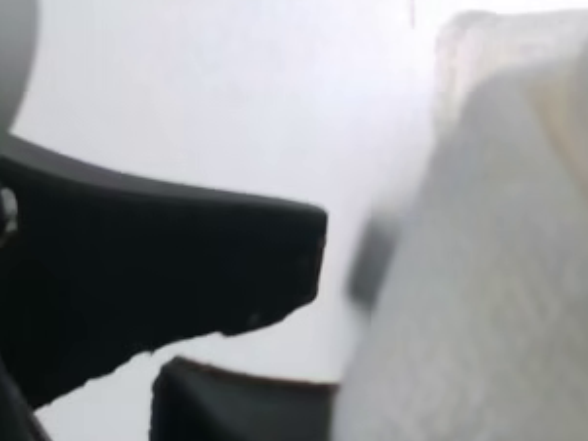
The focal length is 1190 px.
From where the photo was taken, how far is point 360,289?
238mm

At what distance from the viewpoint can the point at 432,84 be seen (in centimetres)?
21.3

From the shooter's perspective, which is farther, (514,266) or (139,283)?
(139,283)

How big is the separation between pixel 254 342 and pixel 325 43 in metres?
0.07

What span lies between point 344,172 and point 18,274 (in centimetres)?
7.5

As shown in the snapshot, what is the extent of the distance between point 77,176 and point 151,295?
27mm

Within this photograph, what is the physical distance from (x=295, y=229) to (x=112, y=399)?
0.15 metres

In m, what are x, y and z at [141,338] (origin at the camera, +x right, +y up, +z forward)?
(-0.027, -0.021, 0.211)

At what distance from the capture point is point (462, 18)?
0.20 metres

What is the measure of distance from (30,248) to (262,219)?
1.65 inches

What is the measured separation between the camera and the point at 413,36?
0.22 meters

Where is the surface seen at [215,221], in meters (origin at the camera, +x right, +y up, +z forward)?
(-0.013, 0.000, 0.206)

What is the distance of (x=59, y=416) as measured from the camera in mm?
393

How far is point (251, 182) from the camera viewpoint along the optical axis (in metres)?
0.27

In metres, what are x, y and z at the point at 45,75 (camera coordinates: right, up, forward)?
(-0.077, 0.045, 0.382)

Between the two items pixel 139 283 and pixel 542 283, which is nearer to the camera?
pixel 542 283

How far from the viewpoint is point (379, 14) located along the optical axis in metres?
0.23

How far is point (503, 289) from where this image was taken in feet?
0.31

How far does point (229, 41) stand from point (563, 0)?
0.11 m

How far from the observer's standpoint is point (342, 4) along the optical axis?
0.24m
